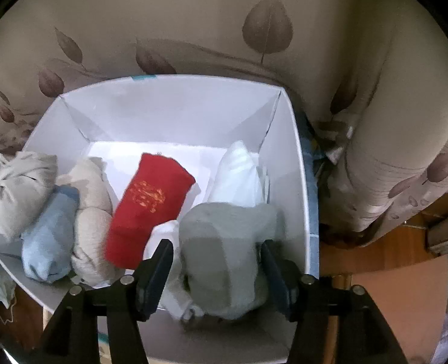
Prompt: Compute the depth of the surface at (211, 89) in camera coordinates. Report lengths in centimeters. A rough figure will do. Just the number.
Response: 21

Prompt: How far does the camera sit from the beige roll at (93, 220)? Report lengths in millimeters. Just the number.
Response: 155

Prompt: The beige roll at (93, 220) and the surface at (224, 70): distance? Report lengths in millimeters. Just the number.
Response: 253

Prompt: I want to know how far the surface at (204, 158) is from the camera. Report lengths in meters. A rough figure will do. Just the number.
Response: 0.27

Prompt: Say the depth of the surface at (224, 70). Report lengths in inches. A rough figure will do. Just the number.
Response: 9

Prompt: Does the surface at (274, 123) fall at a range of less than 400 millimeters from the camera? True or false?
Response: True

